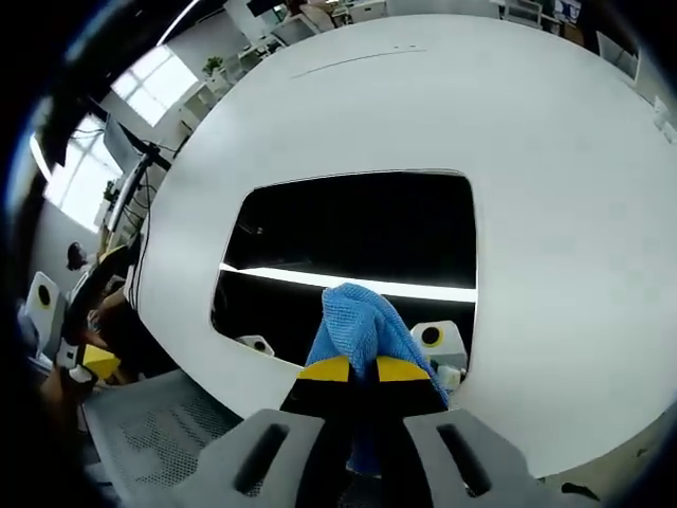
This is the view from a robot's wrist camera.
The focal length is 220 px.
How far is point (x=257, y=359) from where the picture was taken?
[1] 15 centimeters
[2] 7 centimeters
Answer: [1] 15 centimeters
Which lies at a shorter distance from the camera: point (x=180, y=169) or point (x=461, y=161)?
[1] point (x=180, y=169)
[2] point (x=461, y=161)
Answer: [2] point (x=461, y=161)
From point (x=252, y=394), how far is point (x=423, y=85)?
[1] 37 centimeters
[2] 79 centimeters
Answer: [1] 37 centimeters
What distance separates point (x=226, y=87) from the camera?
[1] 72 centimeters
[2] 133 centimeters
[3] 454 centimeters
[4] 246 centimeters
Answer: [4] 246 centimeters
